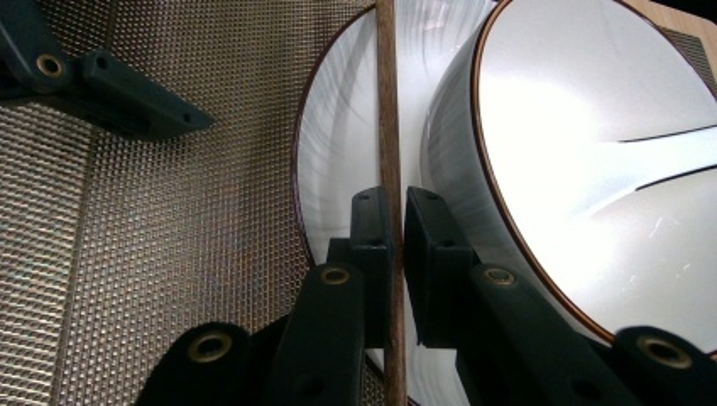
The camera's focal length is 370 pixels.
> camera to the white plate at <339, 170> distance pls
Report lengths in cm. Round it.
Around 14 centimeters
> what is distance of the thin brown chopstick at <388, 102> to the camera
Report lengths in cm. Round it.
Around 13 centimeters
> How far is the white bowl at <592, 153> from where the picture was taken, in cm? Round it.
Around 13 centimeters
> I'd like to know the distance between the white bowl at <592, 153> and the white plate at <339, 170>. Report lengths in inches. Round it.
Around 4 inches
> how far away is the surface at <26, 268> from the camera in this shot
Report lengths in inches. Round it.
Around 4 inches
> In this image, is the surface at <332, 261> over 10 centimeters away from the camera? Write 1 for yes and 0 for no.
0
